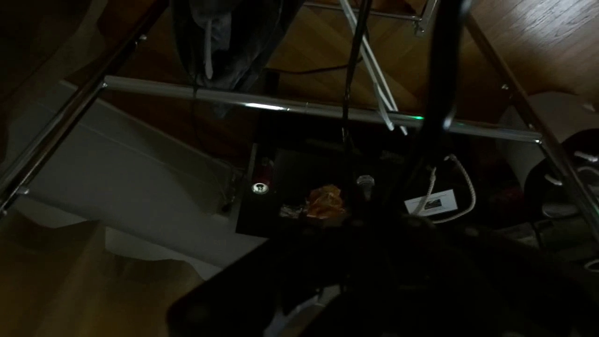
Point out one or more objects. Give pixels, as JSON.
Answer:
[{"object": "dark hanger", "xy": [442, 69]}]

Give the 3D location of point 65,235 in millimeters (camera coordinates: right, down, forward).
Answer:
(-686, 189, 995)

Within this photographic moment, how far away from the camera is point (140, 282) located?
1.102 metres

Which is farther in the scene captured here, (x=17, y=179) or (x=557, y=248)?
(x=557, y=248)

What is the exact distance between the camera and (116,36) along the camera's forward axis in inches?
51.60

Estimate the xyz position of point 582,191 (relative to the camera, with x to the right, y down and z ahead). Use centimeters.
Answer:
(38.2, 2.9, 46.9)

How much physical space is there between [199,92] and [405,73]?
1096mm

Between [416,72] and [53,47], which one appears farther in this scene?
[416,72]

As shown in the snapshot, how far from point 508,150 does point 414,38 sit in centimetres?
64.1

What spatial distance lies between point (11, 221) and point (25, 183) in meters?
0.821

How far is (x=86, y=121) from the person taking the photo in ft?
4.683

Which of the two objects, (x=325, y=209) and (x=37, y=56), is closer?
(x=37, y=56)

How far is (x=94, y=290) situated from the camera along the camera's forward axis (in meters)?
1.002

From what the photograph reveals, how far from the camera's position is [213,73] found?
61.7 cm

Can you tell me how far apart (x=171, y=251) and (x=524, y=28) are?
155.3cm

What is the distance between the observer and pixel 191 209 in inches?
60.05

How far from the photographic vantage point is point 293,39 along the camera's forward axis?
1310mm

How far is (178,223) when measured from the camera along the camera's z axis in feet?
4.708
